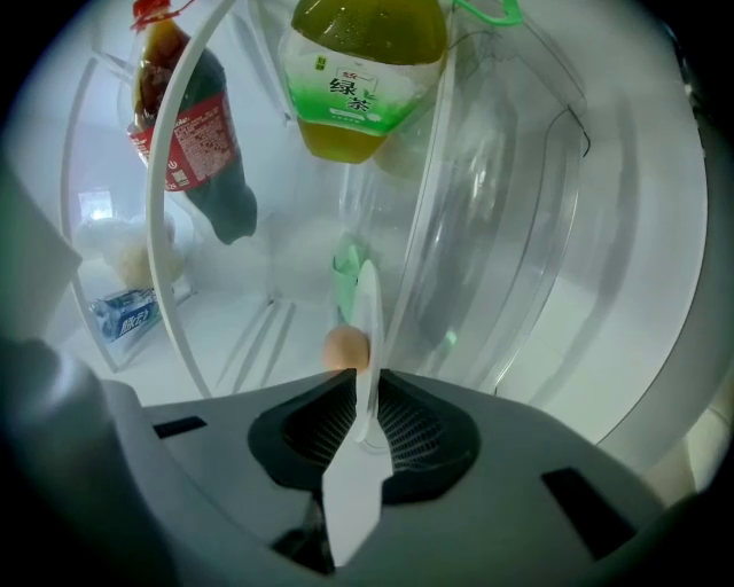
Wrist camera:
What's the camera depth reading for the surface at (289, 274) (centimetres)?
36.6 cm
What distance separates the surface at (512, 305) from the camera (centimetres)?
11.4 cm
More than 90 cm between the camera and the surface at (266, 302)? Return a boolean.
False
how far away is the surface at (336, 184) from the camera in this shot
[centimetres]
31.0 cm
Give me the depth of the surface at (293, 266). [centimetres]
36.2 cm
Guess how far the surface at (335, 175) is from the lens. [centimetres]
30.3 cm
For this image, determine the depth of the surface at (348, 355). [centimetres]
12.7 cm
